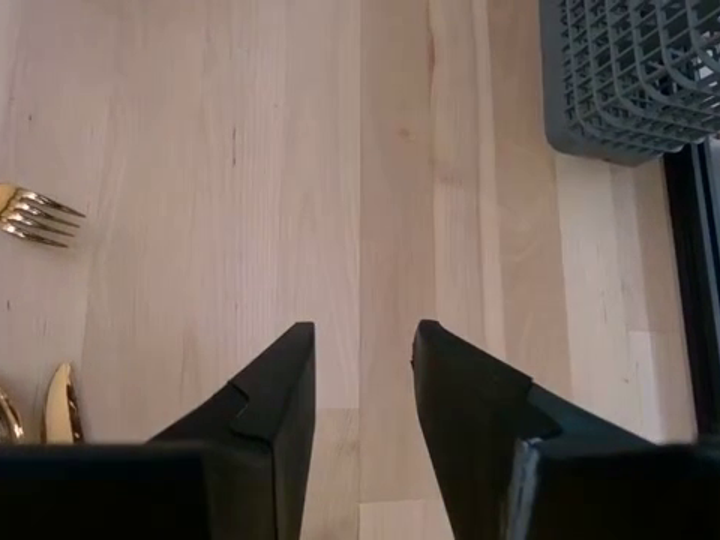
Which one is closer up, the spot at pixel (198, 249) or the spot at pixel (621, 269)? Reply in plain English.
Measured from the camera, the closer of the spot at pixel (198, 249) and the spot at pixel (621, 269) is the spot at pixel (198, 249).

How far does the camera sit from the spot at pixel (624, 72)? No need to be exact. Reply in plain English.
From the lens, the spot at pixel (624, 72) is about 29 cm away.

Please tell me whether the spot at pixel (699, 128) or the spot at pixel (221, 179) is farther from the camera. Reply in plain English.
When the spot at pixel (699, 128) and the spot at pixel (221, 179) are compared by camera distance, the farther is the spot at pixel (699, 128).

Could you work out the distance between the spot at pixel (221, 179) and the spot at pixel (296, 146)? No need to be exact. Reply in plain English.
The real-world distance between the spot at pixel (221, 179) and the spot at pixel (296, 146) is approximately 5 cm.

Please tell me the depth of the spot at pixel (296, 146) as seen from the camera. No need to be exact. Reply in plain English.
From the lens, the spot at pixel (296, 146) is about 28 cm away.

